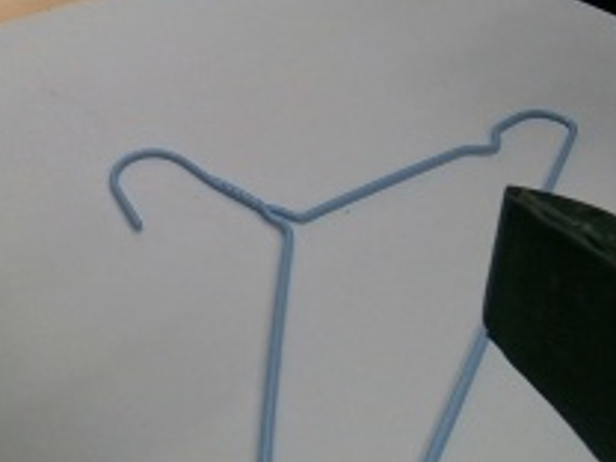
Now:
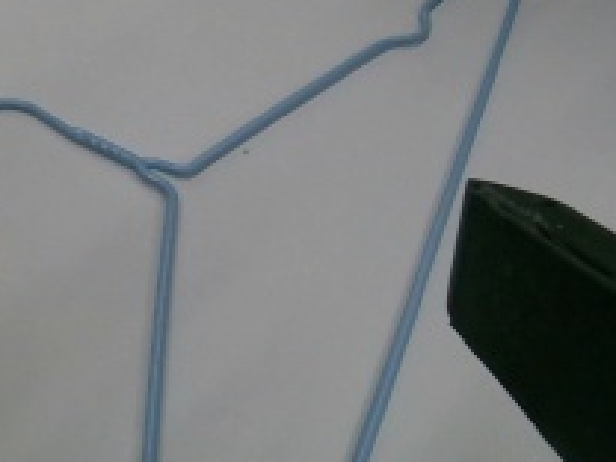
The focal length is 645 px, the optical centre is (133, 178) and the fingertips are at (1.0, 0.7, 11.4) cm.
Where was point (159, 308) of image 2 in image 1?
[277, 310]
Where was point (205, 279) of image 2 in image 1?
[314, 296]
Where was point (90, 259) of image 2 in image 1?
[222, 269]
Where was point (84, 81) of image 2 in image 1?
[220, 145]
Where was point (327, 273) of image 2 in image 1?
[412, 307]
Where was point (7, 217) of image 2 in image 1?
[157, 231]
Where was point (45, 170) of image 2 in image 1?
[189, 202]
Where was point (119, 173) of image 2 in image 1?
[247, 212]
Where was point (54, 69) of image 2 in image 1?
[197, 134]
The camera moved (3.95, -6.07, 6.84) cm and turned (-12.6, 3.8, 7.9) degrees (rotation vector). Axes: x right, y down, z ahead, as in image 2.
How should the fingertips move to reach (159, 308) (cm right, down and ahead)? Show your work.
Match in image 1: (277, 310)
Lens distortion: small
Without the rotation = (277, 310) rotated by (12.6, -3.8, -7.9) degrees = (237, 149)
Shift in y = 149 − 308 = -159 px
Pixels from centre = 149 − 178 = -29 px
Depth = (focal length × move down − pixels from centre × move ahead) ÷ shift = (645 × (-6.07) − (-29) × 6.84) ÷ (-159) = (-3915.15 − (-198.36)) ÷ (-159) = -3716.79 ÷ (-159) = 23.4 cm
Right of the camera = (x − centre x) × depth ÷ focal length = (159 − 133) × 23.4 ÷ 645 = 0.9 cm
Down from the camera = (y − centre y) × depth ÷ focal length = (308 − 178) × 23.4 ÷ 645 = 4.7 cm
Offset = (right, down, depth) − fingertips = (0.9, 4.7, 23.4) − (1.0, 0.7, 11.4) = (-0.1, 4.0, 12.0) cm
Would the fingertips close on that exact spot? no
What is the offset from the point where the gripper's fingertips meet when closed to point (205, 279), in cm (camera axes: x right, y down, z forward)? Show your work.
Match in image 1: (314, 296)
Lens distortion: small
Without the rotation = (314, 296) rotated by (12.6, -3.8, -7.9) degrees = (271, 130)
Shift in y = 130 − 279 = -149 px
Pixels from centre = 130 − 178 = -48 px
Depth = (focal length × move down − pixels from centre × move ahead) ÷ shift = (645 × (-6.07) − (-48) × 6.84) ÷ (-149) = (-3915.15 − (-328.32)) ÷ (-149) = -3586.83 ÷ (-149) = 24.1 cm
Right of the camera = (x − centre x) × depth ÷ focal length = (205 − 133) × 24.1 ÷ 645 = 2.7 cm
Down from the camera = (y − centre y) × depth ÷ focal length = (279 − 178) × 24.1 ÷ 645 = 3.8 cm
Offset = (right, down, depth) − fingertips = (2.7, 3.8, 24.1) − (1.0, 0.7, 11.4) = (1.7, 3.1, 12.7) cm
Would the fingertips close on that exact spot? no
